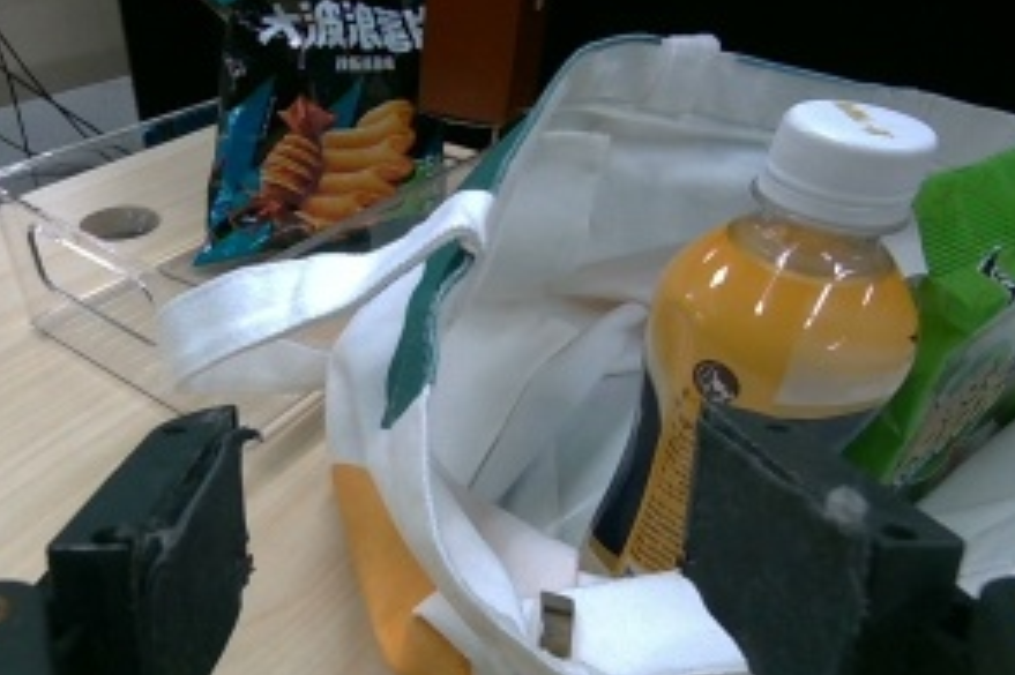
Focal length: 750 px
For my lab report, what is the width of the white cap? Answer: Somewhere near 2.9 cm.
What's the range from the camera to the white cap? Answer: 14.6 cm from the camera.
